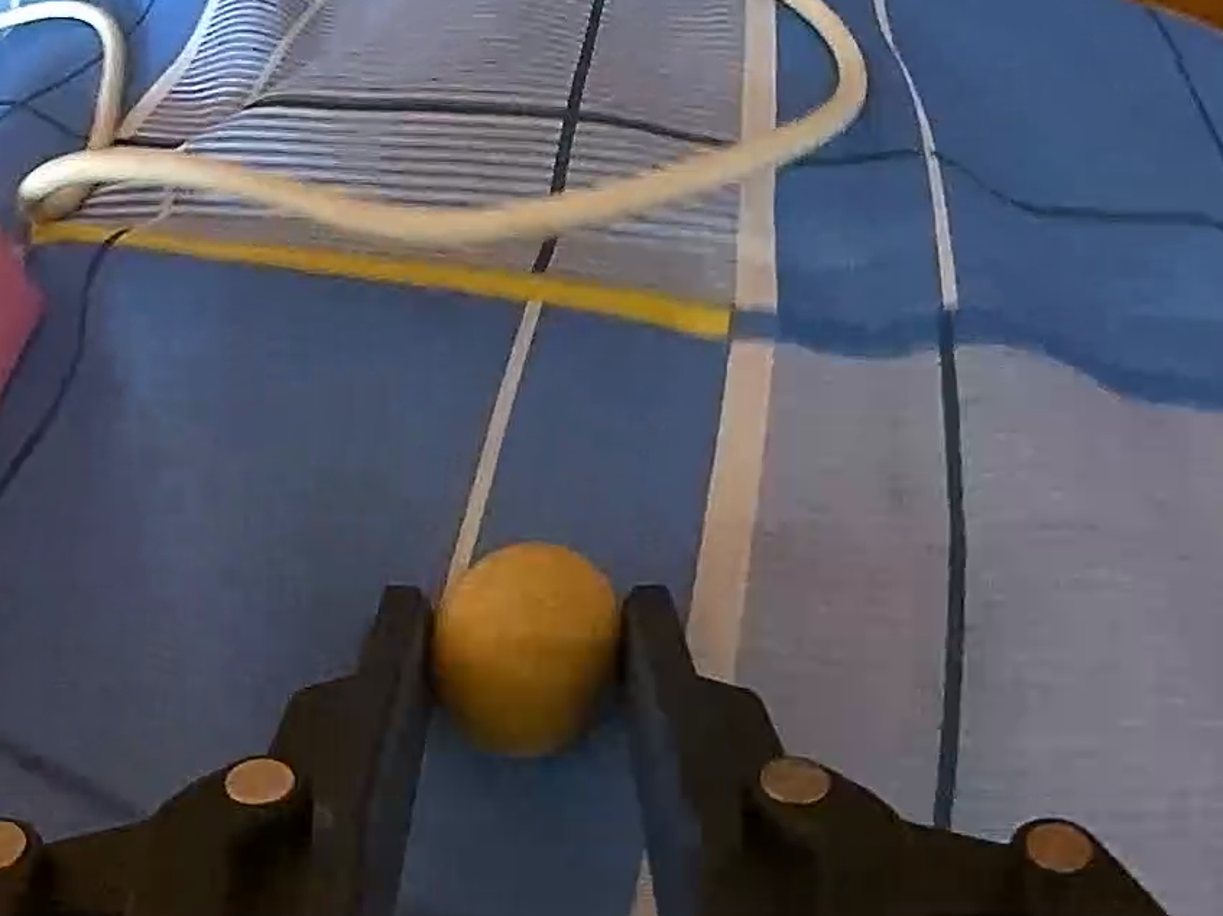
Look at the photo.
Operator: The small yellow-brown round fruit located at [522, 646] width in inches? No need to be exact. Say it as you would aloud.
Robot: one inch
